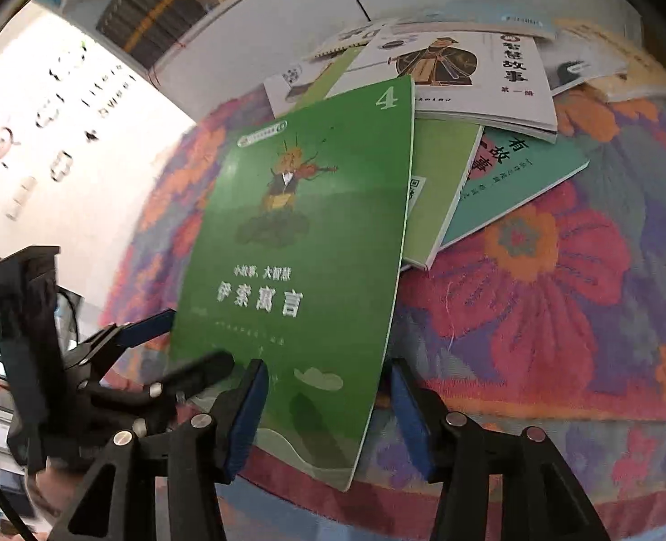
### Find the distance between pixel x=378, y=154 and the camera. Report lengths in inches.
approximately 5.4 in

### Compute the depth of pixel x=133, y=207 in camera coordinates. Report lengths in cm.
approximately 133.6 cm

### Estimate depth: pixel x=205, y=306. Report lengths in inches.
approximately 6.9 in

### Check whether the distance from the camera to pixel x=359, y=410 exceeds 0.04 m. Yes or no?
yes

